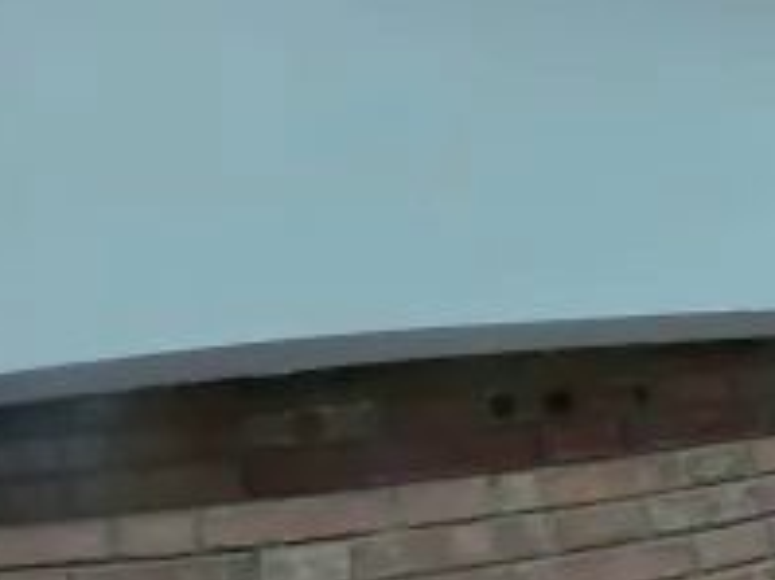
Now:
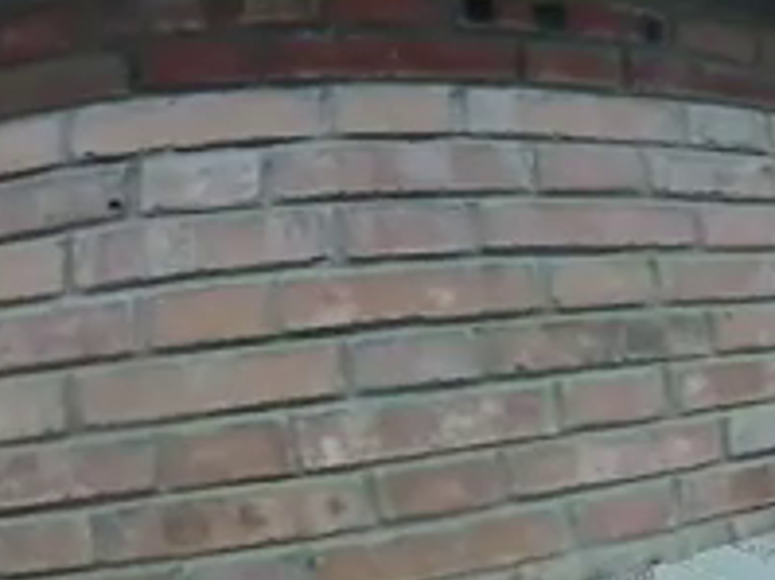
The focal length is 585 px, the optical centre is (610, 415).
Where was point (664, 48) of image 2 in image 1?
[652, 409]
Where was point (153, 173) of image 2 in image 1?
[269, 562]
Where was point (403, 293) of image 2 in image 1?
out of view
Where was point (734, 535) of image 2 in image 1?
out of view
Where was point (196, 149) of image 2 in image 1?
[300, 543]
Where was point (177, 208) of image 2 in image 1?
out of view
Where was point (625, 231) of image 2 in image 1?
[632, 574]
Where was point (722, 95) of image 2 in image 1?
[705, 437]
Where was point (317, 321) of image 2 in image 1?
out of view
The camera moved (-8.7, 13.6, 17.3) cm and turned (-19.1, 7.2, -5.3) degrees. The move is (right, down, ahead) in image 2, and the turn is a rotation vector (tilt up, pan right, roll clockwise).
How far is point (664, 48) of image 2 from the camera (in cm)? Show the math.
In image 1: (652, 409)
Lens distortion: too large to triangulate
Depth by eye ≈ 58.7 cm
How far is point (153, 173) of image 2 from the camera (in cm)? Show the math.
In image 1: (269, 562)
Lens distortion: too large to triangulate
Depth by eye ≈ 40.7 cm
